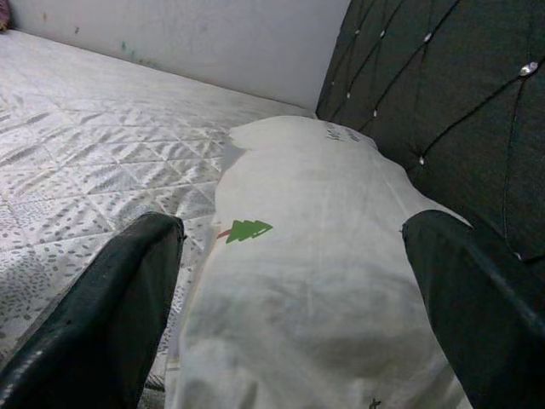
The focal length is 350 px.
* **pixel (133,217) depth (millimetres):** 523
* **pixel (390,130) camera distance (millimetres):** 709
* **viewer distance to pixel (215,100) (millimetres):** 1239
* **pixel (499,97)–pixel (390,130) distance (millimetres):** 282
